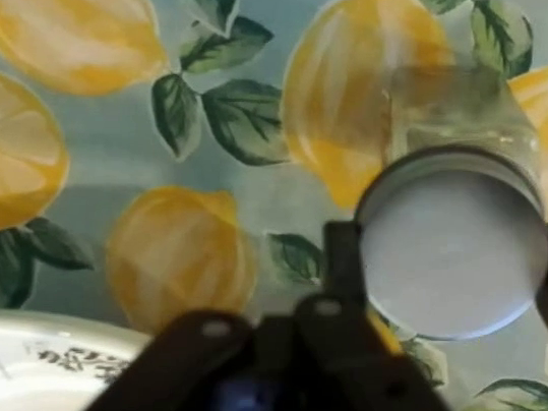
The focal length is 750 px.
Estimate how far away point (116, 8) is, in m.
0.291
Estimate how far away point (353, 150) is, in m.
0.304
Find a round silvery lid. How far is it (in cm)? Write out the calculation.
Position in the image: (450, 209)
Edges: (441, 148), (468, 338)
Span in the image = √((468 − 441)² + (338 − 148)²) = 192 px
Real span ≈ 4.4 cm
Depth = focal length × real span / span in the image = 750 × 4.4 / 192 = 17.2 cm
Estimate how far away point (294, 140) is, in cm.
30.5
